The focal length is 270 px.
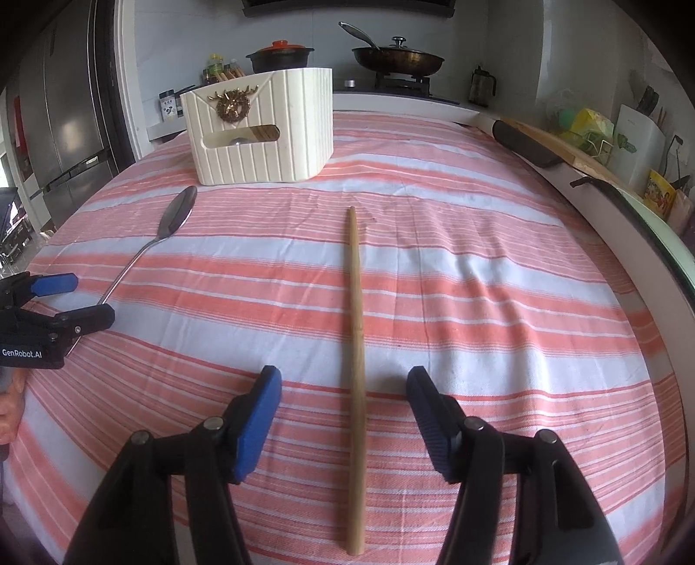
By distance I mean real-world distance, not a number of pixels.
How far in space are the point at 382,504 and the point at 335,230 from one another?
0.180 m

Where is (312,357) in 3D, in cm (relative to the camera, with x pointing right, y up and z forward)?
(-1.5, -2.8, 13.0)

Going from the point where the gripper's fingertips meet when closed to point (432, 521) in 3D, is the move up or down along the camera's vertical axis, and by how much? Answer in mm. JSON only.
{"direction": "down", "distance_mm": 51}

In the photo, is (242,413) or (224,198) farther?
(224,198)

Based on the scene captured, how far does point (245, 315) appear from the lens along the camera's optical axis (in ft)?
0.479

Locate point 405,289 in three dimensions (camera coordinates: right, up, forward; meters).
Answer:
(0.039, 0.007, 0.160)

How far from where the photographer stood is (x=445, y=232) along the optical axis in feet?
0.652

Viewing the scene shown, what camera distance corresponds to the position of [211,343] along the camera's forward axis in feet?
0.434

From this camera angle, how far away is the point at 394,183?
0.838 feet

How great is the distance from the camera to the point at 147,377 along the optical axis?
11.5cm

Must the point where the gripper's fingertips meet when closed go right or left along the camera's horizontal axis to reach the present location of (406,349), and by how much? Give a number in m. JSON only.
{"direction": "right", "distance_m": 0.031}

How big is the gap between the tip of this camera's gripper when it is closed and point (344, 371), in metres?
0.005

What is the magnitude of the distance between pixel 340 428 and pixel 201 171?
30.8 cm

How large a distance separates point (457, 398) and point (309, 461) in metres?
0.073

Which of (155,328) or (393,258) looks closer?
(155,328)

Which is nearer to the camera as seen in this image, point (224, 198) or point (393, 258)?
point (393, 258)

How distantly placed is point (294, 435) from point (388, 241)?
14.4 centimetres

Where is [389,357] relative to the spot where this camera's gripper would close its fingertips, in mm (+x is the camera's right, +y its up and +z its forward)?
(22, 8, 0)

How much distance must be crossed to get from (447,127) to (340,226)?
0.526 meters

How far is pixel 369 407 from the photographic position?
0.112 meters

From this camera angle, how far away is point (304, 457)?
0.316 ft

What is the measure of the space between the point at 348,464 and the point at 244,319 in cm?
9.5

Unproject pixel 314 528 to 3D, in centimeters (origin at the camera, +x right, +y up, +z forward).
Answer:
(-1.1, -8.9, 7.5)

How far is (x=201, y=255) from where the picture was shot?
183 millimetres

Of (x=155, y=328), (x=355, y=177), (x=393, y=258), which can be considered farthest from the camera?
(x=355, y=177)

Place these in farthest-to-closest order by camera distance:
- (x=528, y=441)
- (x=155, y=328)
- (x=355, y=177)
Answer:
(x=355, y=177) > (x=155, y=328) > (x=528, y=441)

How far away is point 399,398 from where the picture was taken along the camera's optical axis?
0.115 meters
